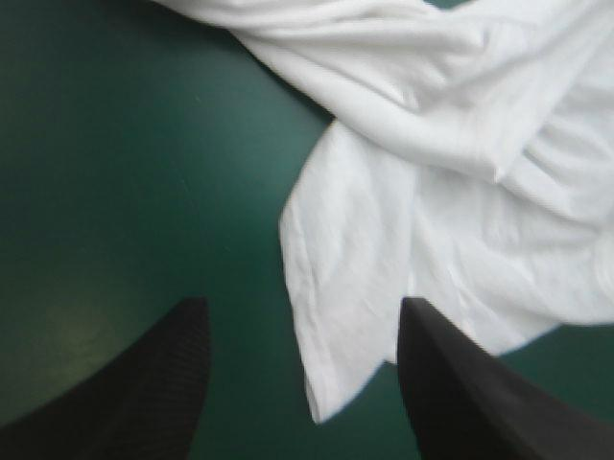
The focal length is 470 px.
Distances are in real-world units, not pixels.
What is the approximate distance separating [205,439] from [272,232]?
0.138m

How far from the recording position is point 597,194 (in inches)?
12.13

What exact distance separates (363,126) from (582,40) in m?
0.146

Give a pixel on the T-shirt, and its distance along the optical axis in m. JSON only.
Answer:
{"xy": [460, 144], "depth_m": 0.295}

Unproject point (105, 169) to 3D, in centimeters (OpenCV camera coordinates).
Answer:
(-12.5, -2.4, 30.2)

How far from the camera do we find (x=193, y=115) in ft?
0.992

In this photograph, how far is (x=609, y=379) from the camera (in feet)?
1.056

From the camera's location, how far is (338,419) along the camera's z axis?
1.009 feet

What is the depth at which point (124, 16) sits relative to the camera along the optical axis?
29.7 centimetres

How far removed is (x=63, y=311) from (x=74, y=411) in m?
0.260

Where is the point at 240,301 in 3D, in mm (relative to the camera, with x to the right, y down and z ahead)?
(-40, 61, 305)

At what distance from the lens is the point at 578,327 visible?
31.6cm

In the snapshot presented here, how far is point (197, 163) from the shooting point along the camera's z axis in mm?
304

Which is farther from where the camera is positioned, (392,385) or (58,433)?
(392,385)

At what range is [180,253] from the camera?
0.995 feet

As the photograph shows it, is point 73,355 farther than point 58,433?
Yes

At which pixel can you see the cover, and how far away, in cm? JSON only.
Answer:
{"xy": [360, 230], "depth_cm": 30.4}

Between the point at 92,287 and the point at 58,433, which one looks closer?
the point at 58,433

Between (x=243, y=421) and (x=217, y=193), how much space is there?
0.147 meters
